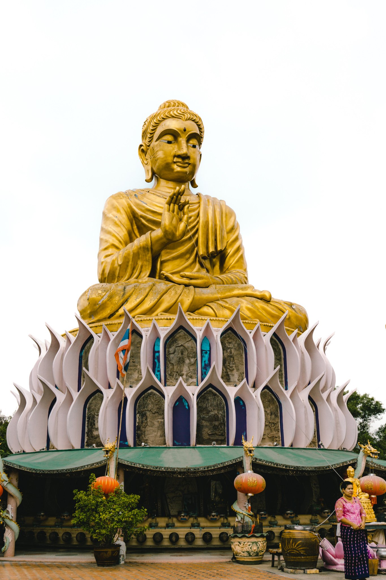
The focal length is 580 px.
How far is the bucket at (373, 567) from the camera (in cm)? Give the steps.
Edge pixels: (373, 558), (373, 575)
Actual size ≈ 23.7 cm
Apparent size = 575 - 558 = 17 px
Depth = focal length * actual size / apparent size = 580 * 23.7 / 17 = 808.6 cm
